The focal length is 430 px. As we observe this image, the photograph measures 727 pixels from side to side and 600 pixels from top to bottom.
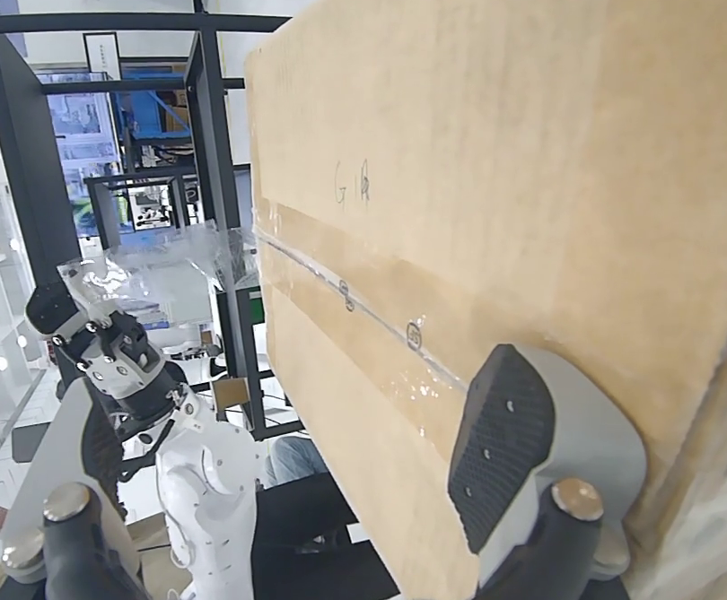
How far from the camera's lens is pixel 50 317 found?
0.38 metres

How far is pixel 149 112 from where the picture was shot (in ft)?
12.18

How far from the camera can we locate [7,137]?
629 mm

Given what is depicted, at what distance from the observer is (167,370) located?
0.42 meters

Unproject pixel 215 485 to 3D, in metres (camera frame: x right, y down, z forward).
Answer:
(-0.159, 0.202, 0.430)

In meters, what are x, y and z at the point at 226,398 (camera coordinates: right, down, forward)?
(-0.304, 0.225, 0.896)

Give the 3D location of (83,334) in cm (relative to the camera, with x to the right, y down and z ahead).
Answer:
(-28.1, 3.7, 39.6)

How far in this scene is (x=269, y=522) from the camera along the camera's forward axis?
3.134 feet

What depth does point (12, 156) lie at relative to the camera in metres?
0.63

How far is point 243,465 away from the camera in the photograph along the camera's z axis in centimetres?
45.2

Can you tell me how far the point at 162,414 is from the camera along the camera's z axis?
1.324 feet

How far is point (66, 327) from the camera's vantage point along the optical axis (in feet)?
1.27
